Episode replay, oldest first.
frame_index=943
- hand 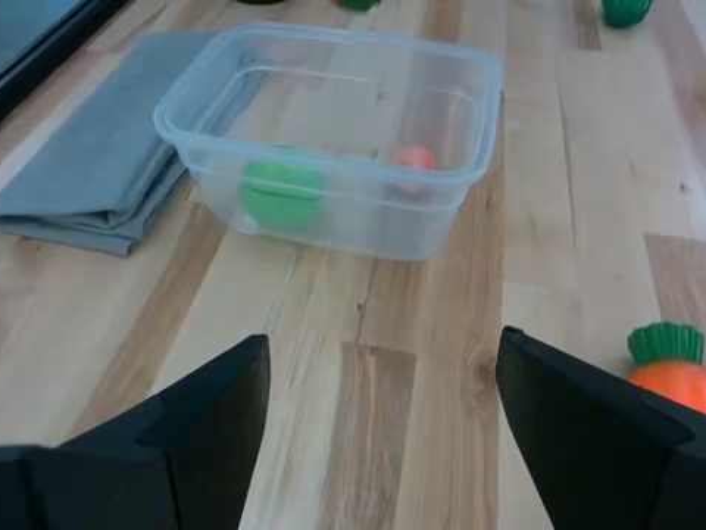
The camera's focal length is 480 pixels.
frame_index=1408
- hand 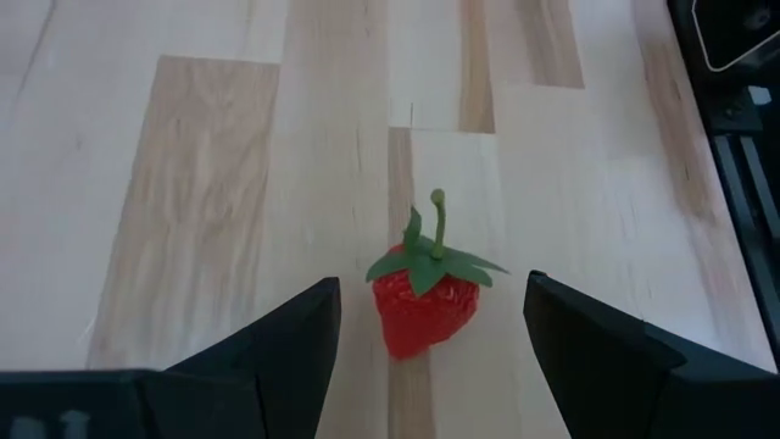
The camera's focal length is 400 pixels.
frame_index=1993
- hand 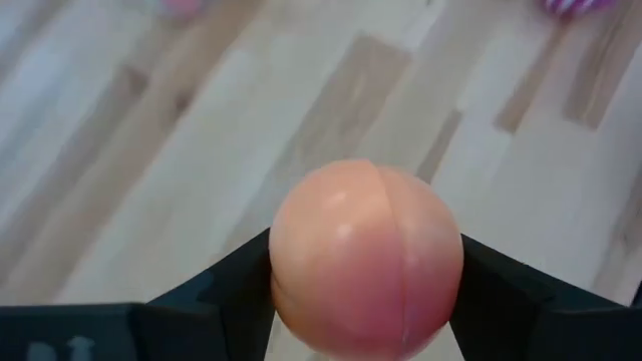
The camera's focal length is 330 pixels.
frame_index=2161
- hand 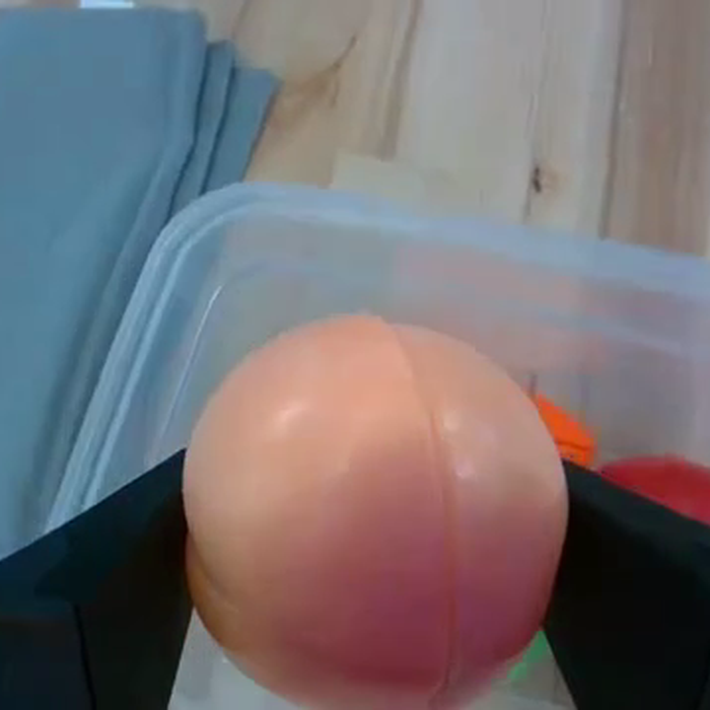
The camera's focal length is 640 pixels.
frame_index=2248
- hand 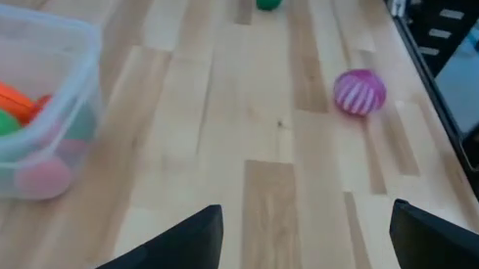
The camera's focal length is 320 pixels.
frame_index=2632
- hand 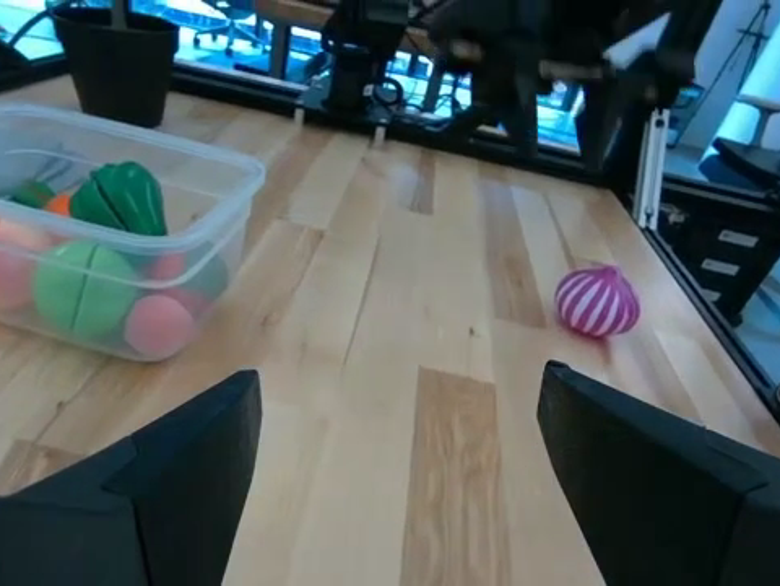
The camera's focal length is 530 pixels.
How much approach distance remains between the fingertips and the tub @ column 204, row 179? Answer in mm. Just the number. 227
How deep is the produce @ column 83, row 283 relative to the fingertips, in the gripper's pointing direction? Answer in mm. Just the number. 132
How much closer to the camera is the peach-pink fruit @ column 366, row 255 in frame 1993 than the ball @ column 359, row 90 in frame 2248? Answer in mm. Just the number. 254
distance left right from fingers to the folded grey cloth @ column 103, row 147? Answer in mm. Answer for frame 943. 180 to the left
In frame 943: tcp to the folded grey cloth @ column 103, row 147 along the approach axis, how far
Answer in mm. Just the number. 257
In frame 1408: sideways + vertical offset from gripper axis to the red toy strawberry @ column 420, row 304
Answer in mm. 3 to the left; 1 down
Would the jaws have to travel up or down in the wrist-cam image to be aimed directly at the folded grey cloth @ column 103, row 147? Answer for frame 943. up
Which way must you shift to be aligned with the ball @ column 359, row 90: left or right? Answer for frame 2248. right
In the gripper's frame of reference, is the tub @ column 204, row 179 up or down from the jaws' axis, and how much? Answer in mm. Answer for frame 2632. 15 up
